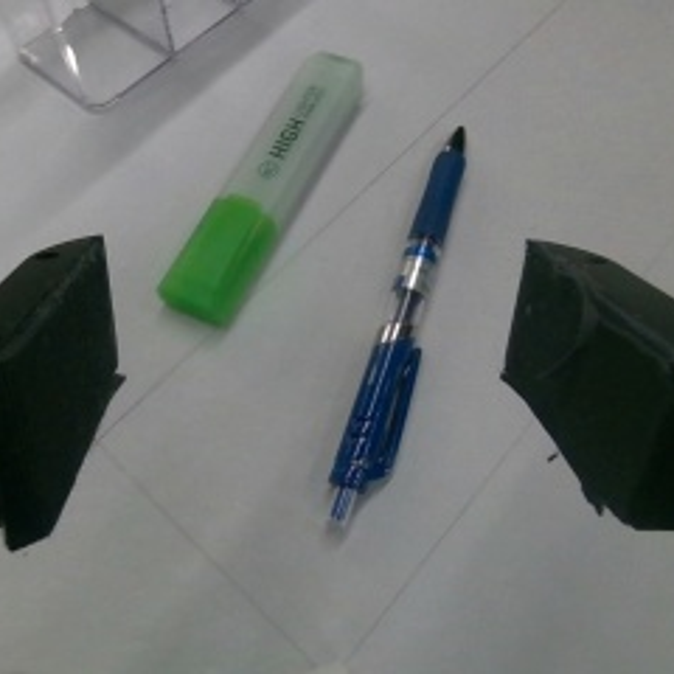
Please give distance of the highlighter at column 212, row 273 from the blue pen at column 369, row 445. [inches] Just the number.
Answer:
2.8
Judging by the image, how wide do you think the highlighter at column 212, row 273 is? [inches] Just the number.
Answer:
1.0
